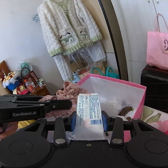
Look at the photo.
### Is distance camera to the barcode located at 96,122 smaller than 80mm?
Nope.

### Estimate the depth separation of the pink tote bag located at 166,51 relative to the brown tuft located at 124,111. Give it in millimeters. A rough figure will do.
177

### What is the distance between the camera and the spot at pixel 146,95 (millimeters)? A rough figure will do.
669

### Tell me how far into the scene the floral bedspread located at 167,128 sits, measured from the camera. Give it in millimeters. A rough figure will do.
177

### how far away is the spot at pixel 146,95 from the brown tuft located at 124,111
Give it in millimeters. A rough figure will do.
547

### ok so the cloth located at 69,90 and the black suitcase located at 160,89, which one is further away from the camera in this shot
black suitcase

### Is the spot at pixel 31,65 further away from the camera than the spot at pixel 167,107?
Yep.

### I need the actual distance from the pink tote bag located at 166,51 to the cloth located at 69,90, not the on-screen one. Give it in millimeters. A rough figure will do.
686

